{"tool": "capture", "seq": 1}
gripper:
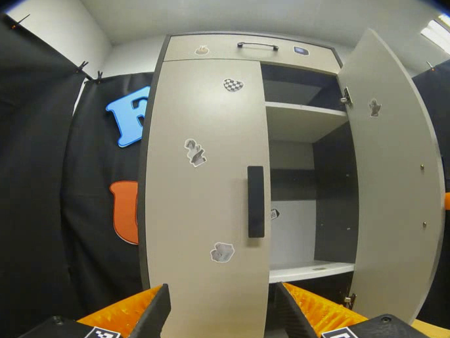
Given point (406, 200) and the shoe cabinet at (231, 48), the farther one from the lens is the shoe cabinet at (231, 48).
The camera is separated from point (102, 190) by 79.1 cm.
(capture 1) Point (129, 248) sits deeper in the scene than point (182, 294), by 40.0 cm.
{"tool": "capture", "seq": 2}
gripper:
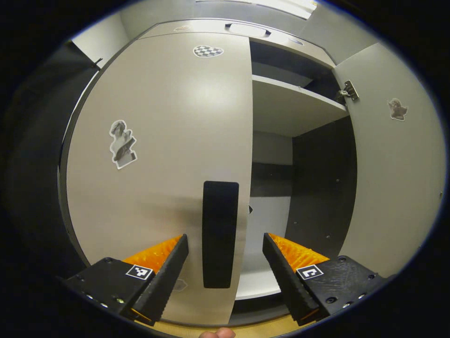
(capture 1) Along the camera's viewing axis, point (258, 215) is 36.2 cm out.
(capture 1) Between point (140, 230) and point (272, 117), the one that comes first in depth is point (140, 230).
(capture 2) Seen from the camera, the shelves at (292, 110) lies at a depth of 28.3 cm.
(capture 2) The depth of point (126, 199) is 13.5 cm.
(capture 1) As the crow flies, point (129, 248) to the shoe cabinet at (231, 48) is 88.8 cm.
